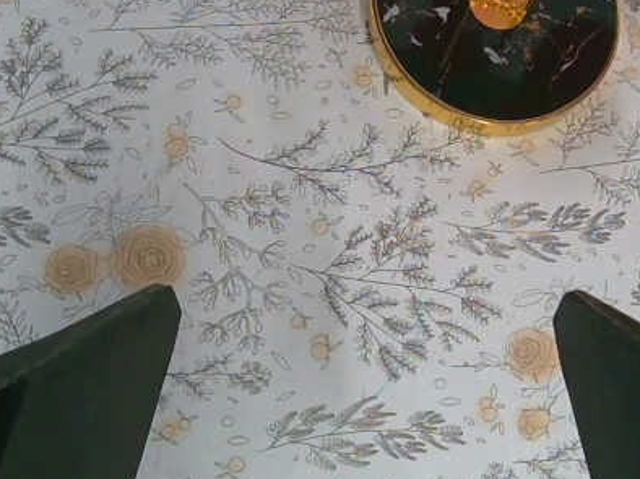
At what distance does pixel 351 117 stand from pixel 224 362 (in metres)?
0.157

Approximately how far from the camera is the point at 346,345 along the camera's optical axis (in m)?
0.351

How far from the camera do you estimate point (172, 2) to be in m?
0.381

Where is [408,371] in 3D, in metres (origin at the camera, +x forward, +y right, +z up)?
(0.349, 0.049, -0.073)

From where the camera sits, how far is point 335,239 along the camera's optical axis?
360 millimetres

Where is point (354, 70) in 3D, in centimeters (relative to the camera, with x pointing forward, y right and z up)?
(37.7, 2.1, 10.2)

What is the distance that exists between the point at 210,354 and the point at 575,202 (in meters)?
0.229

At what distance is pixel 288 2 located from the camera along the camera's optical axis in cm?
38.4

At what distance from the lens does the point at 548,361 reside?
13.84 inches

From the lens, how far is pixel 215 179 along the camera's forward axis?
0.364m

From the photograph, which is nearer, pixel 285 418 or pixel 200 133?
pixel 285 418

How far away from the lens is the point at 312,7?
38.3cm

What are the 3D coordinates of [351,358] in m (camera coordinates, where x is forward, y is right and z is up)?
(0.350, 0.018, -0.065)

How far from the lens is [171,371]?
13.63 inches

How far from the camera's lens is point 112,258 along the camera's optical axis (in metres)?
0.356

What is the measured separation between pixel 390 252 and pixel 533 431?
128 millimetres

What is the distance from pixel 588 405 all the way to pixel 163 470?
0.876 ft

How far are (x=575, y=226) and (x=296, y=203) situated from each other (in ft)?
0.545

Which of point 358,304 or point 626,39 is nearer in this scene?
point 358,304

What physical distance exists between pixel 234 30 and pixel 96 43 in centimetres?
8.0

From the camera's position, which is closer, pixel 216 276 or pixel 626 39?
pixel 216 276
